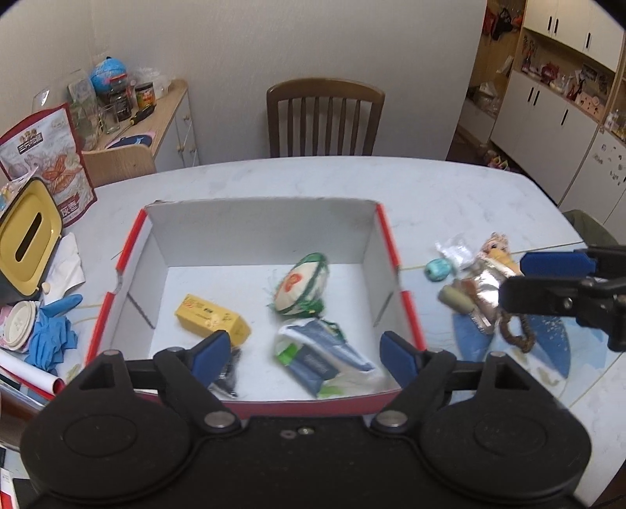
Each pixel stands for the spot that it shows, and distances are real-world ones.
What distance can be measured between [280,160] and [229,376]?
432mm

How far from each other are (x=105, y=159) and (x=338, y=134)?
35.17 inches

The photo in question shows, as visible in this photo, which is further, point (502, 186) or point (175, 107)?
point (175, 107)

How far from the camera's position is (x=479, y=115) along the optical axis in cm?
224.7

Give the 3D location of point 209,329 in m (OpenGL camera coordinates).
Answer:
(-0.102, -0.065, -0.289)

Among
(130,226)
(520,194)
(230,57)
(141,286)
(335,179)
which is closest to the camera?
(141,286)

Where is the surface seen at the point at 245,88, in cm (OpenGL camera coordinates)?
(-24.0, 68.7, -95.5)

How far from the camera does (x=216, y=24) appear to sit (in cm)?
72.4

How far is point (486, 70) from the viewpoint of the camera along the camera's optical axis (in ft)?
6.52

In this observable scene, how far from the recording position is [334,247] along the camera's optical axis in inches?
14.55

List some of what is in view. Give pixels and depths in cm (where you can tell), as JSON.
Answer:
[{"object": "blue-and-white packet", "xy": [325, 356], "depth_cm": 25.0}, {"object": "wooden chair", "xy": [326, 88], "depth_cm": 92.7}, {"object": "snack bag", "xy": [43, 157]}, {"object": "black bag", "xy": [227, 372]}, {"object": "yellow carton", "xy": [211, 317], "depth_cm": 29.7}, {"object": "green-and-white tasselled pouch", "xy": [303, 284], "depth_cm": 28.6}]

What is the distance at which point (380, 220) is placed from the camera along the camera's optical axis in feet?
1.00

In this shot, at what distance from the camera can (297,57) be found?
2.942 ft

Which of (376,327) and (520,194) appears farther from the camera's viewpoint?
(520,194)

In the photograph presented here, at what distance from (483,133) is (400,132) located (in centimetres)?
176.8

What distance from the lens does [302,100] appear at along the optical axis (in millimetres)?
969

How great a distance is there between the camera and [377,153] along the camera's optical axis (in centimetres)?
131.9

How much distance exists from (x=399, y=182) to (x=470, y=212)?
154mm
